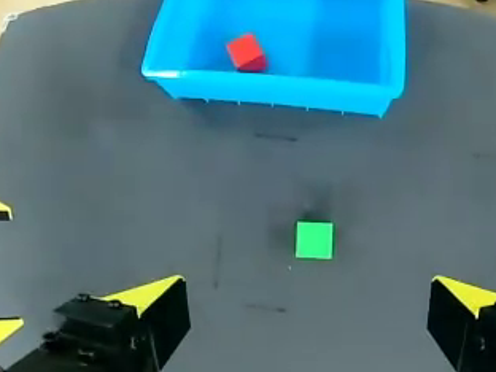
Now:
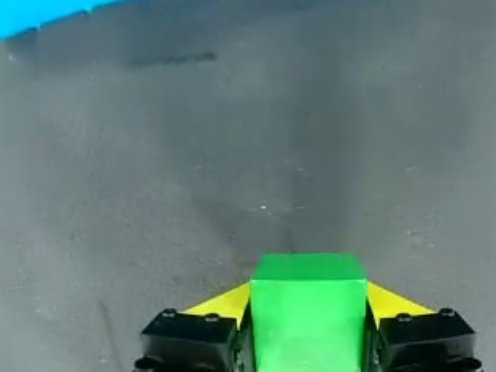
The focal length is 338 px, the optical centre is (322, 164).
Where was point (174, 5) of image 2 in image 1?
[281, 113]
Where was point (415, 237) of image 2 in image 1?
[367, 229]
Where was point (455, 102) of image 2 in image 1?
[395, 175]
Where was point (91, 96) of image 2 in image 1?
[237, 144]
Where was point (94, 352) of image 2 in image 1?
[205, 262]
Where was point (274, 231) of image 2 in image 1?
[309, 215]
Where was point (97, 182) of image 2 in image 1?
[235, 182]
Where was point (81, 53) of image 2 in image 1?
[233, 122]
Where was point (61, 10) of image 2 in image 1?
[224, 98]
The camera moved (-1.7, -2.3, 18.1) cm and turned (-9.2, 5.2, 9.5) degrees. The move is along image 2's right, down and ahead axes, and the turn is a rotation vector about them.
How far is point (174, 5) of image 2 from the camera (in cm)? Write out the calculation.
Same point in image 1: (281, 113)
Lens distortion: too large to triangulate
Depth by eye ≈ 11.7 cm
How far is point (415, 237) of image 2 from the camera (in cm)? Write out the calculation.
Same point in image 1: (367, 229)
Lens distortion: small
Corrected for the turn = (367, 229) rotated by (9.2, -5.2, -9.5) degrees = (341, 168)
Parallax in x = 341 - 415 = -74 px
Pixels from centre = 341 - 322 = 19 px
Depth = (focal length × move right - pixels from centre × move ahead) / parallax = (338 × (-1.7) - 19 × 18.1) / (-74) = (-574.6 - 343.9) / (-74) = -918.5 / (-74) = 12.4 cm
